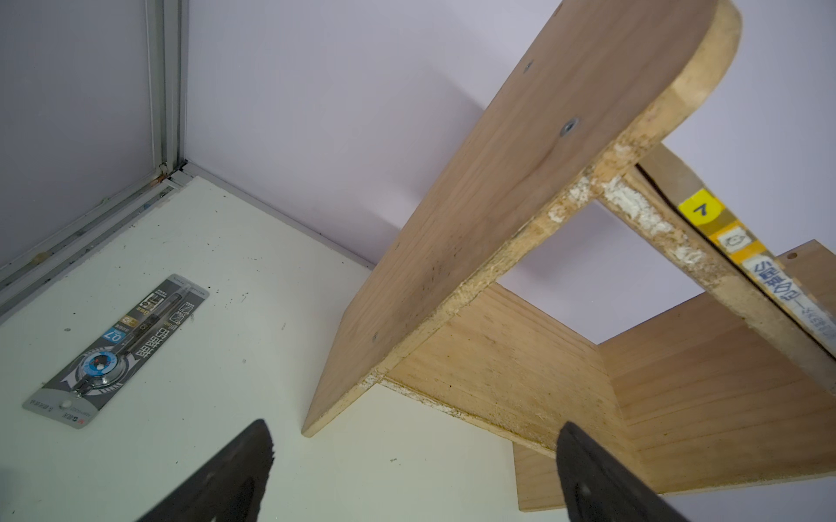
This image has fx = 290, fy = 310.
| required lateral move for the grey pen pack at pixel <71, 399> | left |
| the grey pen pack at pixel <71, 399> depth along approach from fingertips (m) | 0.146 |
